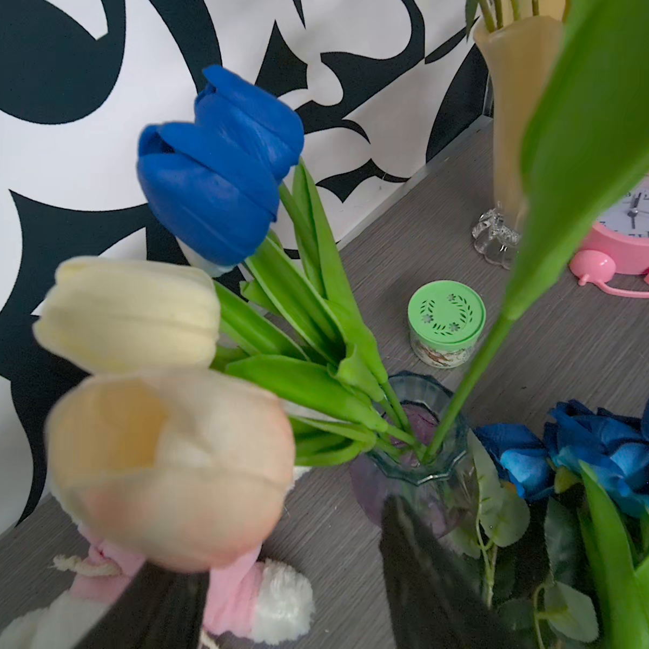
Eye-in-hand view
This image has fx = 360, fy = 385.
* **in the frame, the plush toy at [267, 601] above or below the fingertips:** below
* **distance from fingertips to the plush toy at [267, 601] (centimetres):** 21.7
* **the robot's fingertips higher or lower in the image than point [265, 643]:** higher
